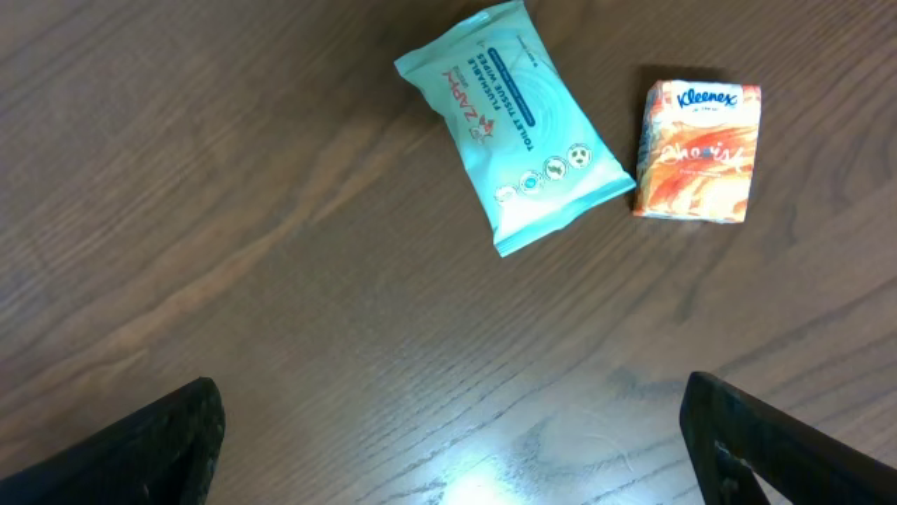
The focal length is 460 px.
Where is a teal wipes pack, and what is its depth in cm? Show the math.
Position in the image: (543, 169)
Endpoints: (461, 153), (568, 93)
Size in pixels = √((568 - 461)² + (153 - 93)²) = 123 px
Real size ≈ 6.8 cm
Distance = focal length · real size / size in pixels = 460 · 6.8 / 123 = 25.4 cm
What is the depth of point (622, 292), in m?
0.270
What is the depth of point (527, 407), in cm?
27.4
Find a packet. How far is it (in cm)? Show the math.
Position in the image: (702, 114)
Endpoints: (692, 217), (703, 83)
Size in pixels = √((703 - 692)² + (217 - 83)²) = 134 px
Real size ≈ 7.1 cm
Distance = focal length · real size / size in pixels = 460 · 7.1 / 134 = 24.4 cm
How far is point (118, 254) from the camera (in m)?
0.302
